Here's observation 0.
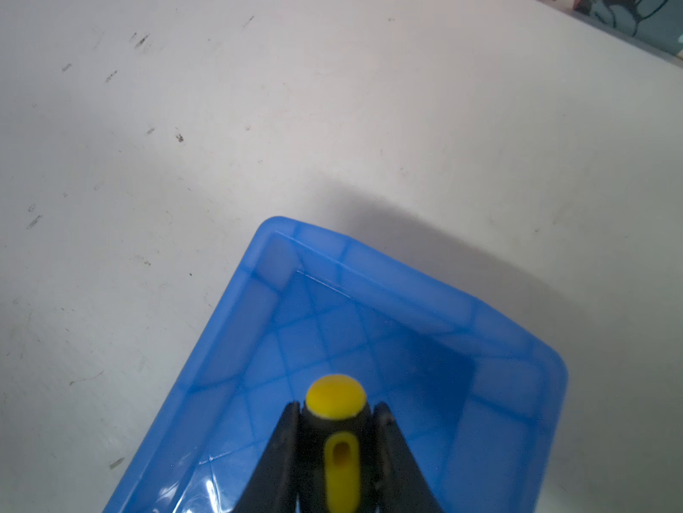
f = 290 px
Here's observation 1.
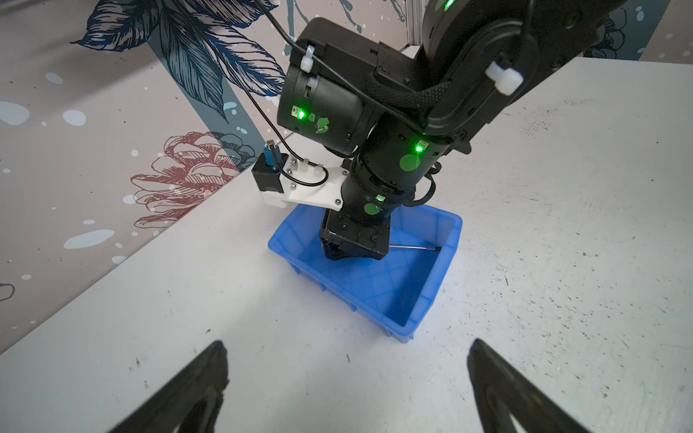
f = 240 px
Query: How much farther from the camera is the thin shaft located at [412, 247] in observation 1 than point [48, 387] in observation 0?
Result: 14.6cm
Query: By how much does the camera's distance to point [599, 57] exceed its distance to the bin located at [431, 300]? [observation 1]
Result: 29.3cm
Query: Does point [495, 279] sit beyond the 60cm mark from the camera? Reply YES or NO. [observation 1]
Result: NO
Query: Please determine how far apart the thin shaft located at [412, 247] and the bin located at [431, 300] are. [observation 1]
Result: 10.1cm
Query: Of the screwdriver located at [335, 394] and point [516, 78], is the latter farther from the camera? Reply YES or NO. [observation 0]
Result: YES
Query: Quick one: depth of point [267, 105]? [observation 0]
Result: 21.3cm
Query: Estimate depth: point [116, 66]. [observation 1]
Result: 38.5cm
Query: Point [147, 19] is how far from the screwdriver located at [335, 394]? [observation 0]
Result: 31.7cm
